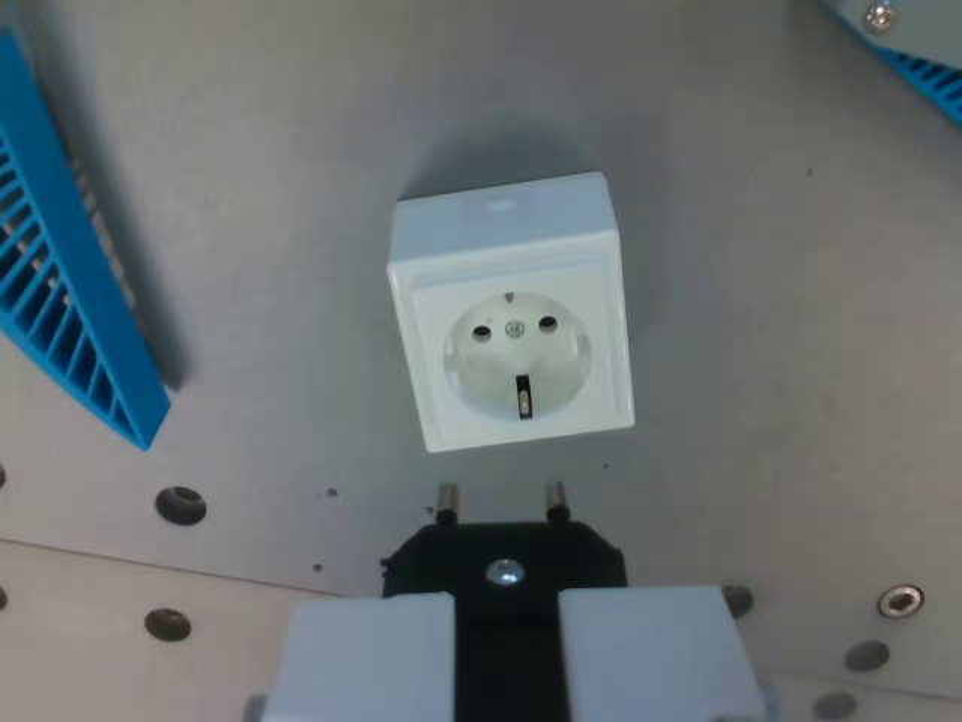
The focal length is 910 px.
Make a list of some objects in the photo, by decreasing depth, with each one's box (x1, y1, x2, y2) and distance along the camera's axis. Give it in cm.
blue plastic part: [0, 30, 170, 450], 27.4 cm
white power socket: [388, 173, 634, 451], 25.3 cm

